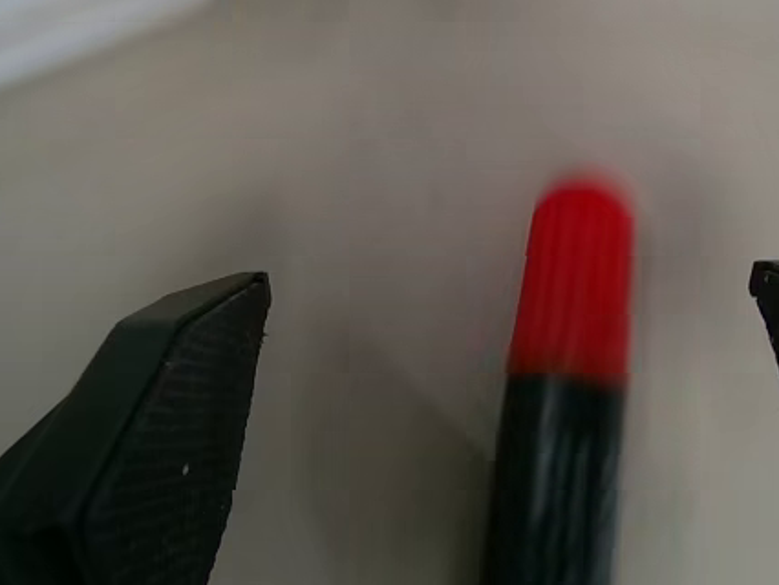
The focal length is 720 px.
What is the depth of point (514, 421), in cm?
10.1
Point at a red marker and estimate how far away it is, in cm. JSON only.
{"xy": [562, 428], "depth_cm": 9.8}
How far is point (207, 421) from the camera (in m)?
0.078
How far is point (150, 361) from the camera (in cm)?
6.7
